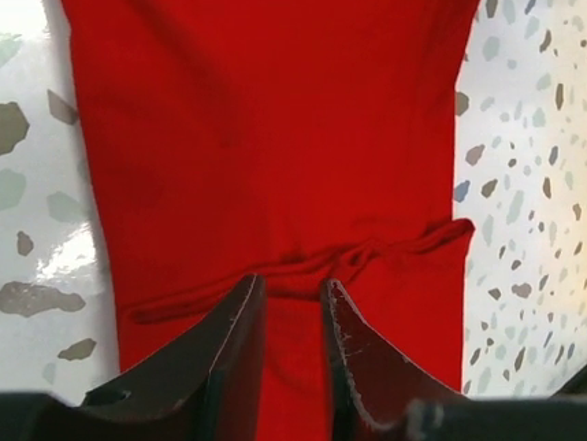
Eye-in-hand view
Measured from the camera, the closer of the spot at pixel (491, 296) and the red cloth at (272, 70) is the red cloth at (272, 70).
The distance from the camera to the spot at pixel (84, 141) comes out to 7.6 inches.
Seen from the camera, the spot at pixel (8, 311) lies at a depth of 7.5 inches.
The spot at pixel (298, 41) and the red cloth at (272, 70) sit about 0.8 inches from each other.
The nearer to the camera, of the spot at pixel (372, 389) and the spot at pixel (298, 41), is the spot at pixel (372, 389).
